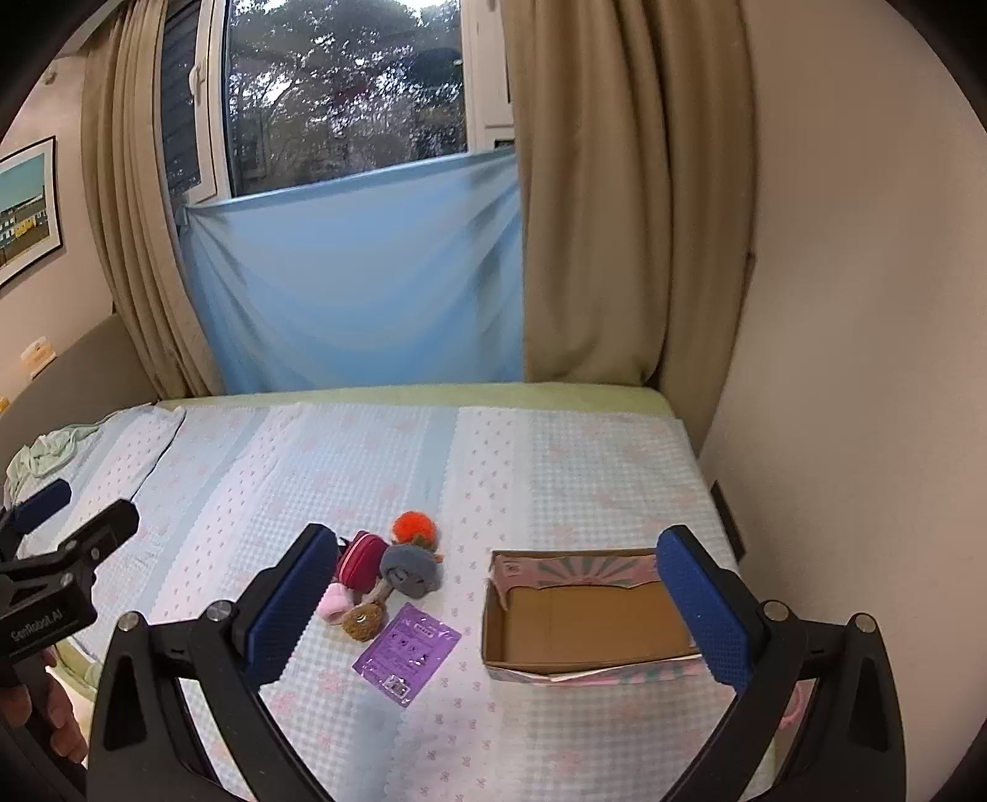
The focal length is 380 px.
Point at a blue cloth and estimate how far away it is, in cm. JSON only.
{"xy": [382, 277], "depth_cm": 104.3}
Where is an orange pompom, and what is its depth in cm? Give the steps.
Pixel: (412, 524)
Endpoints: (393, 524), (435, 531)
Apparent size = sqrt((435 - 393)**2 + (531 - 524)**2) = 43 px
Actual size ~ 7.2 cm
Distance from the camera = focal length * actual size / apparent size = 380 * 7.2 / 43 = 63.6 cm
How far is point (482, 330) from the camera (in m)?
1.139
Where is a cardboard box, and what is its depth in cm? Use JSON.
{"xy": [567, 633], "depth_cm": 48.1}
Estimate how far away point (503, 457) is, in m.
0.783
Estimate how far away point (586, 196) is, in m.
0.709
